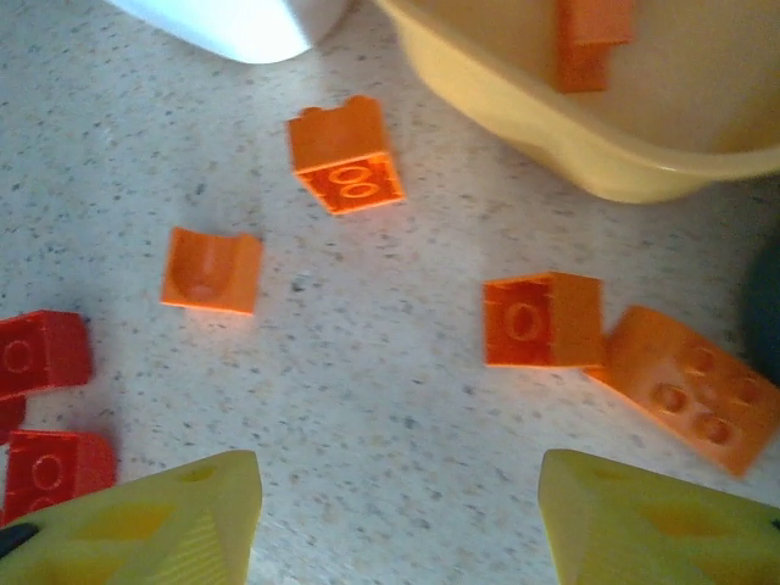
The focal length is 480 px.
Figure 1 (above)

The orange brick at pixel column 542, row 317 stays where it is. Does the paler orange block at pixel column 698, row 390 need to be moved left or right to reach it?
left
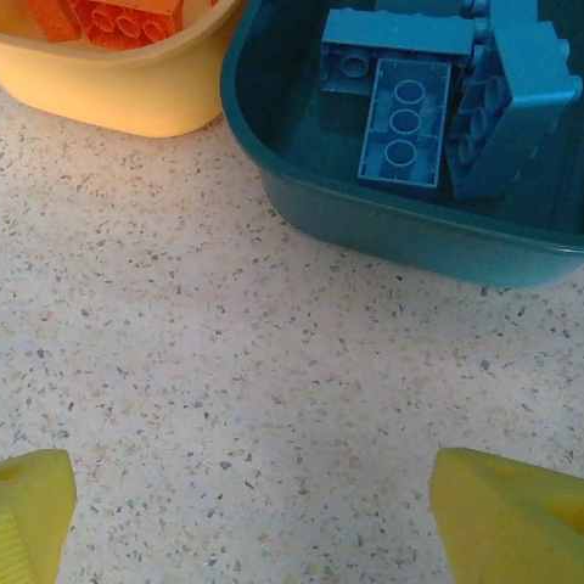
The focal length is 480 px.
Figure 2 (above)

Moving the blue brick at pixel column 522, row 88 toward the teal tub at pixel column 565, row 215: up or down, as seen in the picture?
down
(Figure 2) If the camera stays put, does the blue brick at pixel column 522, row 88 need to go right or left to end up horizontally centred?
left
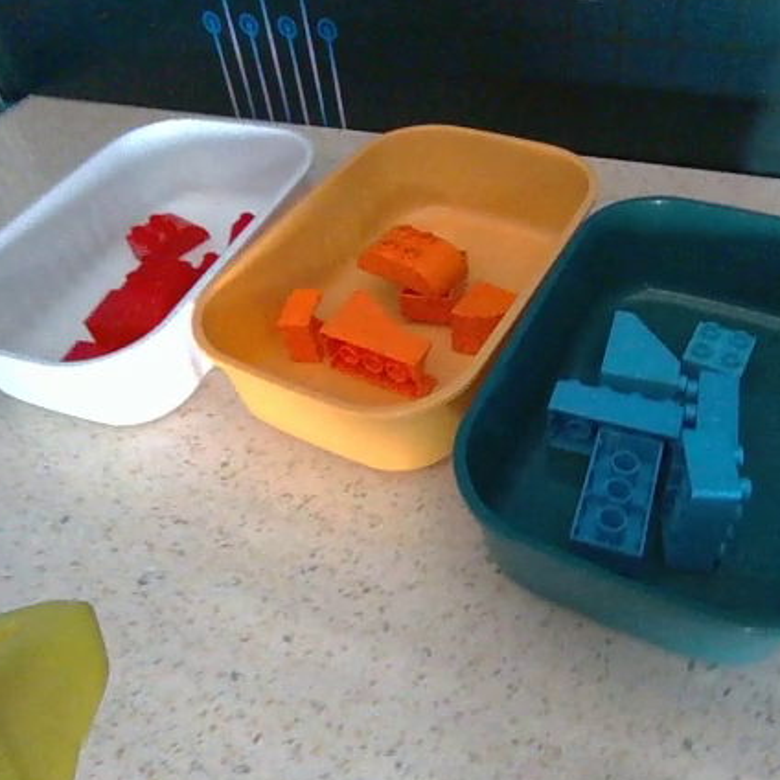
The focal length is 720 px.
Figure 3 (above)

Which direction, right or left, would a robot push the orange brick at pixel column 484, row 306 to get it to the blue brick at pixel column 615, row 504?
right
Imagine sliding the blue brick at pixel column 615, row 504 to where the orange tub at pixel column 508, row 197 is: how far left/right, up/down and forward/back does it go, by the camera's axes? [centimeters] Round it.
left by 3cm, up by 18cm, forward by 16cm
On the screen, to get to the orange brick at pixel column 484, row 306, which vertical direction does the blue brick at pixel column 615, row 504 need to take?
up
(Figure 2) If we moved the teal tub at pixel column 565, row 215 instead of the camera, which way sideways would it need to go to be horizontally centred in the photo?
left
